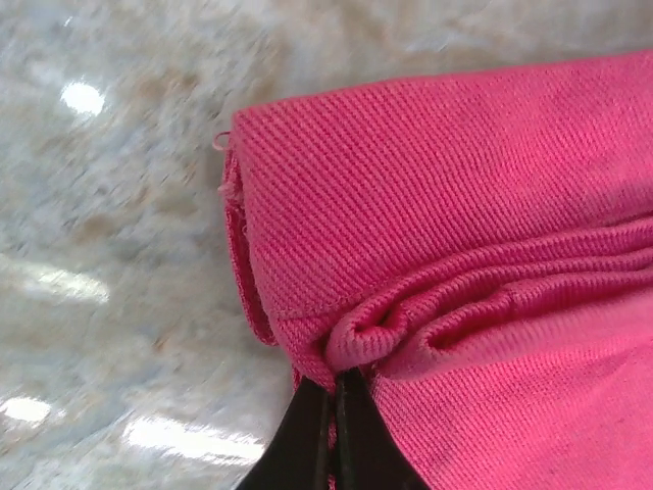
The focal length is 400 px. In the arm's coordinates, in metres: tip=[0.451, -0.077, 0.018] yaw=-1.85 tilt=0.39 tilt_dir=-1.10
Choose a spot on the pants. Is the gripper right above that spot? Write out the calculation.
Pants: at (439, 194)
Where the gripper would land: (319, 363)
Error right in the picture ≈ 0.029 m
Error up in the picture ≈ 0.045 m
Picture right, in the arm's axes = (cos(yaw), sin(yaw)) = (cos(-1.85), sin(-1.85)) = (-0.276, -0.961)
Picture up, in the arm's axes = (-sin(yaw), cos(yaw)) = (0.961, -0.276)
Move = error right * picture right + error up * picture up = 0.029 * (-0.276, -0.961) + 0.045 * (0.961, -0.276) = (0.035, -0.040) m
Goal = tip + move = (0.451, -0.077) + (0.035, -0.040) = (0.486, -0.117) m
Length of the move = sqrt(0.035^2 + (-0.040)^2) = 0.053 m
Lined up (within 0.02 m)? 0.053 >= 0.02, so no
